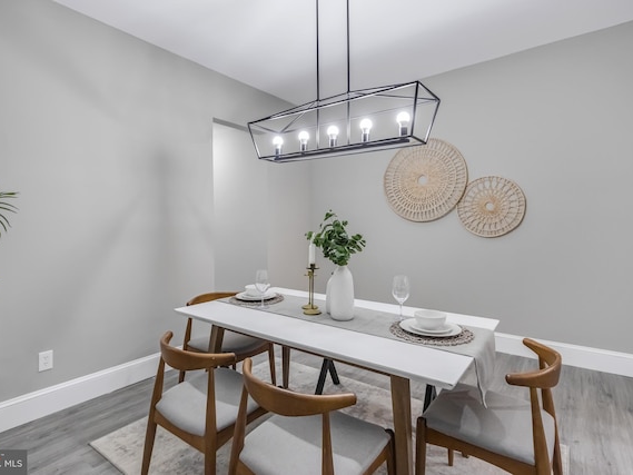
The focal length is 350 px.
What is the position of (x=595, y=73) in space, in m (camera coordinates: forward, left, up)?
(2.78, -2.19, 1.28)

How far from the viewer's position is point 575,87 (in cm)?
286

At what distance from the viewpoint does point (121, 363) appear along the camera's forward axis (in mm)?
2544

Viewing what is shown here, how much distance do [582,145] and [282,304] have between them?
8.88ft

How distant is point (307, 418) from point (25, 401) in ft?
6.23

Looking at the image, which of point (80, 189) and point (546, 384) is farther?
point (80, 189)

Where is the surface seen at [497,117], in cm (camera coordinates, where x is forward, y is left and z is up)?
(317, -163, 108)

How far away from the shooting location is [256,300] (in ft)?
7.18

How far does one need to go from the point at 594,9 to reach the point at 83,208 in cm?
379

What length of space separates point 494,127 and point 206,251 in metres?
2.87

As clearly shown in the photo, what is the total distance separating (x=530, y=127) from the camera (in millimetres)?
3031

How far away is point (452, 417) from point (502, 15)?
265cm

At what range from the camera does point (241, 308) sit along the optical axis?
206cm

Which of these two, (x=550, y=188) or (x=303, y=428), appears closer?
(x=303, y=428)

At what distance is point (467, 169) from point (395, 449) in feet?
8.87

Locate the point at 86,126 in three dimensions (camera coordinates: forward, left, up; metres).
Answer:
(2.33, 1.59, 0.77)

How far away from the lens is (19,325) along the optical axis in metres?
2.05

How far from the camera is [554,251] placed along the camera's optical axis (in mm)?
2962

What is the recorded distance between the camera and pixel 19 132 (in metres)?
2.03

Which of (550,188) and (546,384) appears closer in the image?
(546,384)

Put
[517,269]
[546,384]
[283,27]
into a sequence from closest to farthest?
1. [546,384]
2. [283,27]
3. [517,269]

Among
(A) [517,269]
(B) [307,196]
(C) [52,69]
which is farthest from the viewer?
(B) [307,196]

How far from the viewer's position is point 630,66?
267 centimetres
